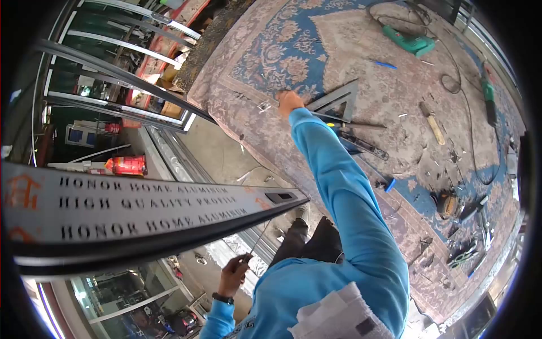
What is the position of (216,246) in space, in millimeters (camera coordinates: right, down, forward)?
(-556, 796, 1744)

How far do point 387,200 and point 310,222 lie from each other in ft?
2.909

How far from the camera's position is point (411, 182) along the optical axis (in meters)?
0.429

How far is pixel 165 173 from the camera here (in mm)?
2061

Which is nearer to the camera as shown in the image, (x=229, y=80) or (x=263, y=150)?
(x=263, y=150)

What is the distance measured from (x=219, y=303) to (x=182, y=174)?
6.217 feet

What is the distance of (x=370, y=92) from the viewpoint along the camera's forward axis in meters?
0.481

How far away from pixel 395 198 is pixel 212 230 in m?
0.565

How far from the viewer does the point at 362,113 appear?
497mm

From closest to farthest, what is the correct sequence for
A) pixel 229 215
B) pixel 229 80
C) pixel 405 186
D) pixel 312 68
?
pixel 229 215
pixel 405 186
pixel 312 68
pixel 229 80

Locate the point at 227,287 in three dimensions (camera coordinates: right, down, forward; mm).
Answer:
(-119, 339, 430)

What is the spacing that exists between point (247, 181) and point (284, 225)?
0.514 m

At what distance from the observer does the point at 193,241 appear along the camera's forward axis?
0.115m

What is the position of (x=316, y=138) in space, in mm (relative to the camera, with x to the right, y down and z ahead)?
(117, -85, 399)

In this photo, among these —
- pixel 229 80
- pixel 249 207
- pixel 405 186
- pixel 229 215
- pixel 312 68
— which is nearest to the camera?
pixel 229 215

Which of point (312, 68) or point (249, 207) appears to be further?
point (312, 68)

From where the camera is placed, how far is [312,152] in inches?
15.94

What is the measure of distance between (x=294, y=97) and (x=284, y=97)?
3.0 cm

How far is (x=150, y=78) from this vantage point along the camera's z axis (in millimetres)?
1326

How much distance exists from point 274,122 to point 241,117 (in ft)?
0.523

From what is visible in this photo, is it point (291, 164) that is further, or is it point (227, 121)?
point (227, 121)

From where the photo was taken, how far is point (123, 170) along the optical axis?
207.2 centimetres

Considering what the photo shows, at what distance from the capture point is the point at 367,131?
0.495m
